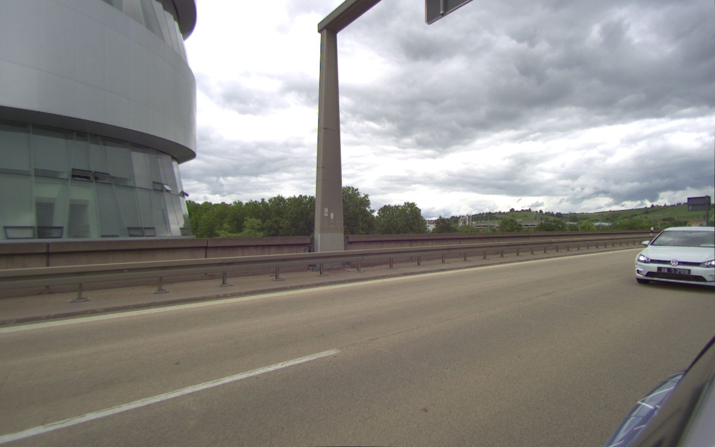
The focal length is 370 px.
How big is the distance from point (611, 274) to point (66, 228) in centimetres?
2749

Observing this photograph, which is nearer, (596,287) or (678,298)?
(678,298)

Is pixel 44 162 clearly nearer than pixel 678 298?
No

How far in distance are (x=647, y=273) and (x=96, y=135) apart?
3042 cm

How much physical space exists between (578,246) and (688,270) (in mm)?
14955

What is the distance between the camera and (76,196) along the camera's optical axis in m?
23.4

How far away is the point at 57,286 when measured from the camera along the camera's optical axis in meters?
7.27

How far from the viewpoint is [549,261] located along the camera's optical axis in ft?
46.5

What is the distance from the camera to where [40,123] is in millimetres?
22224

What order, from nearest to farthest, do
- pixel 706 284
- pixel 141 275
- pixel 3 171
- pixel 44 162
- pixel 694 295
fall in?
1. pixel 141 275
2. pixel 694 295
3. pixel 706 284
4. pixel 3 171
5. pixel 44 162

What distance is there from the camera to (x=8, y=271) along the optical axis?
5879mm

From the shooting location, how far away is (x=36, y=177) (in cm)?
2170

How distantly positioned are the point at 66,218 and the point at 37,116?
5.81 metres

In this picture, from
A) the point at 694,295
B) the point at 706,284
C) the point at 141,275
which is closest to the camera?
the point at 141,275

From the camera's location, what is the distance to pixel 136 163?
2807 centimetres

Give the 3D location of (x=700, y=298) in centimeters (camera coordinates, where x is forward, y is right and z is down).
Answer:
(739, 696, 152)

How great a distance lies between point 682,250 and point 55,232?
1125 inches

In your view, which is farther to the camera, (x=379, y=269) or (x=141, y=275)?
(x=379, y=269)

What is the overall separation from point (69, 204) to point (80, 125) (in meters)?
4.94

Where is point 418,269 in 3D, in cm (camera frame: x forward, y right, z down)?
(1117, 197, 147)

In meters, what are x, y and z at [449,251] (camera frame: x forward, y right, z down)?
(12.94, 3.38, 1.08)

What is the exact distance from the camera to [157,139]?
29068 millimetres

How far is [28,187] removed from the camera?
2121cm
